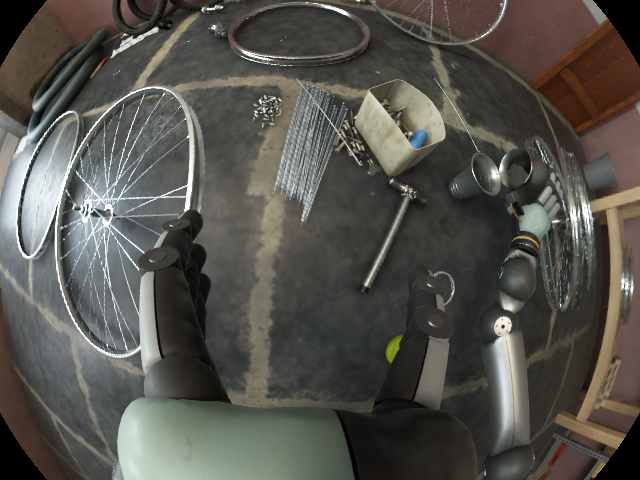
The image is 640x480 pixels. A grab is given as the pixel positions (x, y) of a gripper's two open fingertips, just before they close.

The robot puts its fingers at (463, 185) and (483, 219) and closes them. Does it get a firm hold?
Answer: No

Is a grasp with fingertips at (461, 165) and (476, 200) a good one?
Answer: Yes

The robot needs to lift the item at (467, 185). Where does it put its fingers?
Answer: [[459, 166], [478, 200]]

